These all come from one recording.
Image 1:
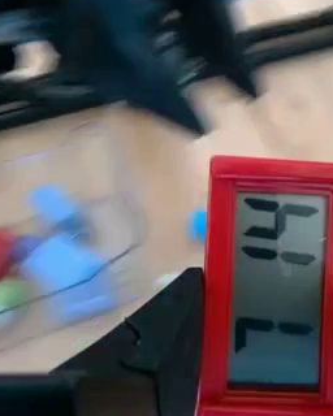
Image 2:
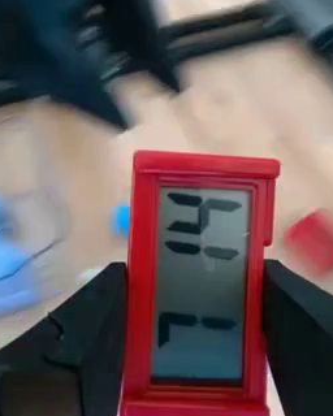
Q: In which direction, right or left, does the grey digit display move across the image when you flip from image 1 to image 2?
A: Left
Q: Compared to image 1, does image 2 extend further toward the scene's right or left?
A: Right
